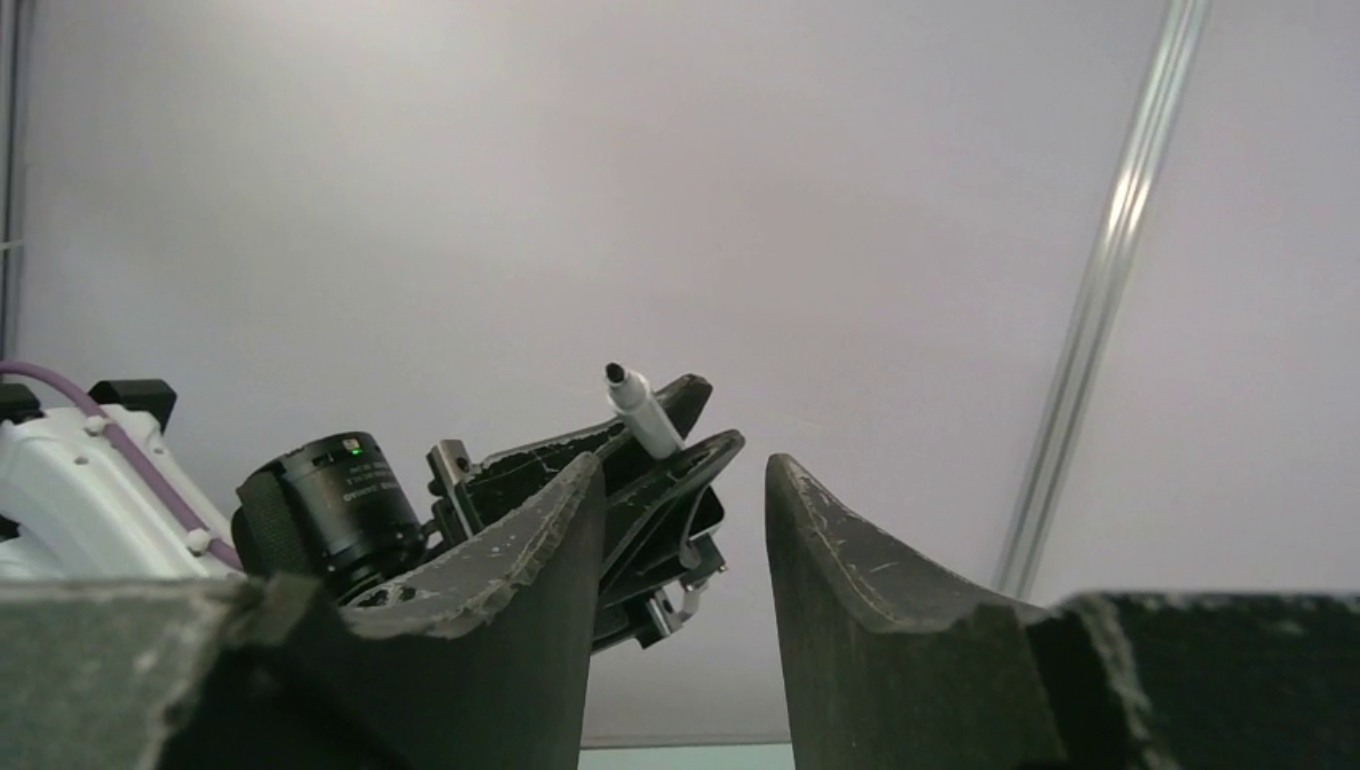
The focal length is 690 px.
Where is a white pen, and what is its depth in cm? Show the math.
Position in the image: (639, 409)
Edge pixels: (611, 362), (667, 455)
Size in pixels = sqrt((667 - 611)**2 + (455 - 362)**2) = 109 px
True size ~ 3.0 cm
Distance = focal length * true size / size in pixels = 690 * 3.0 / 109 = 19.0 cm
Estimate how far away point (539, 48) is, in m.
0.590
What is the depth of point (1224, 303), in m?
0.778
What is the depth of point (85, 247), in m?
0.526
